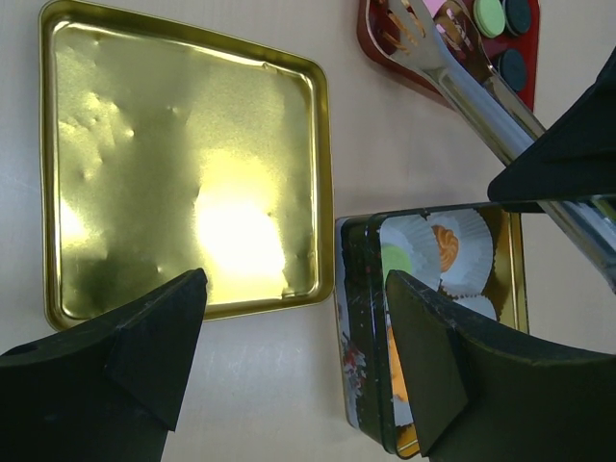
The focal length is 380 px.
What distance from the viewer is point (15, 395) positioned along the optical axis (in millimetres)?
54

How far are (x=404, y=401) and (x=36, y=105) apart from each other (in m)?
0.315

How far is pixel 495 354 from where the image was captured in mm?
66

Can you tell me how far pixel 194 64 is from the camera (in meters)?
0.235

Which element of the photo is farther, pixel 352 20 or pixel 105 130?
pixel 352 20

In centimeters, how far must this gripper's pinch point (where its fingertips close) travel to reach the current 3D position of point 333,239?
12.9

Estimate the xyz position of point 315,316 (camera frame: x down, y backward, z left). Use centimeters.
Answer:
(5.9, -28.0, -0.3)

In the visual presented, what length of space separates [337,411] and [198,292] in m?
0.198

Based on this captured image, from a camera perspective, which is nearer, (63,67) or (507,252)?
(63,67)

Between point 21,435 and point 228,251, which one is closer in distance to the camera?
point 21,435

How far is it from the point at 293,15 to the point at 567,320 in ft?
1.575

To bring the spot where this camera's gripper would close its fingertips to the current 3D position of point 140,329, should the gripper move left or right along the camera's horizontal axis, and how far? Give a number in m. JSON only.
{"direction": "left", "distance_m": 0.036}

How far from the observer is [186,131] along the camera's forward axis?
23.2 centimetres

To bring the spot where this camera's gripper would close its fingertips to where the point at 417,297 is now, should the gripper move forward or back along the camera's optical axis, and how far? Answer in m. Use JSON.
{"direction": "back", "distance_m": 0.039}

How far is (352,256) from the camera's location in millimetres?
263

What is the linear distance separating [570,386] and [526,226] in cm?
44.1

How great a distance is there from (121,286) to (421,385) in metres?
0.175

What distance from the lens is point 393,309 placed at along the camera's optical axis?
13.9 cm

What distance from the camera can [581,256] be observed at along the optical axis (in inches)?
19.63

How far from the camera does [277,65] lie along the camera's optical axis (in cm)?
26.4

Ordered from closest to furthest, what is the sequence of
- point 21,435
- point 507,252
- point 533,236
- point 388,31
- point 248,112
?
point 21,435
point 248,112
point 388,31
point 507,252
point 533,236

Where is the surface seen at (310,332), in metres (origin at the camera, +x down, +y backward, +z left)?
(0.071, -0.278, 0.000)

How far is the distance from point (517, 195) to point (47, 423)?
23.8 centimetres

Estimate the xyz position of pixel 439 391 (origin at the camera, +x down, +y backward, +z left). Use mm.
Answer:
(38, -92, -32)

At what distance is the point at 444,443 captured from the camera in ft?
0.293

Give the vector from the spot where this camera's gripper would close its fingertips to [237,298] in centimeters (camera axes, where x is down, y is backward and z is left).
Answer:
(2.5, -9.8, 4.2)

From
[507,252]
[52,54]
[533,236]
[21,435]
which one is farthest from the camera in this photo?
[533,236]
